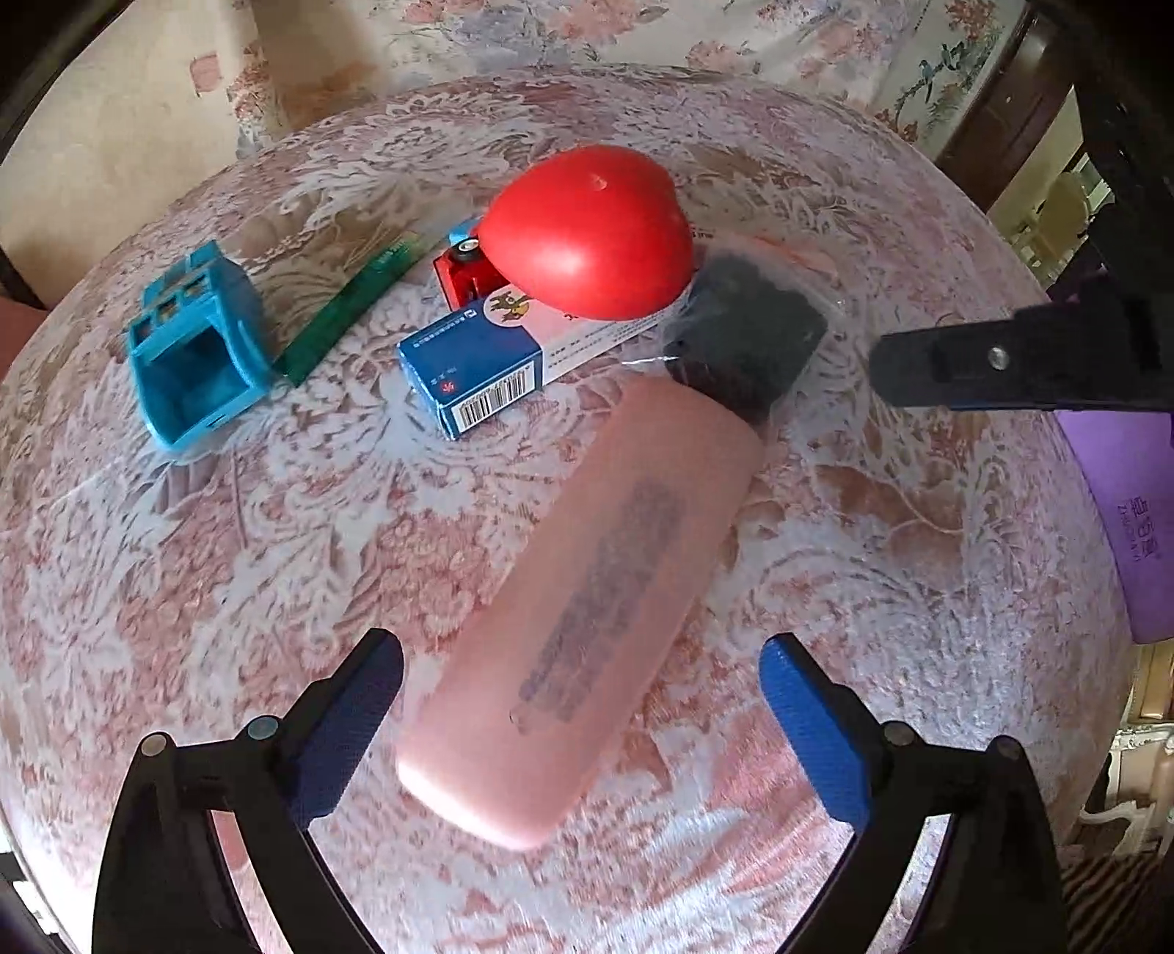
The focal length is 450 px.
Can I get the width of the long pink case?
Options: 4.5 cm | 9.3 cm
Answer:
4.5 cm
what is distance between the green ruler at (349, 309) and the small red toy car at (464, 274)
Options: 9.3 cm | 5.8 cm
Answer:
5.8 cm
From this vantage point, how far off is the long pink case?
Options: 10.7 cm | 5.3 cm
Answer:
10.7 cm
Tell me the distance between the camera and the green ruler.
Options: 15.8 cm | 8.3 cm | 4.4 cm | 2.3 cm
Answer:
15.8 cm
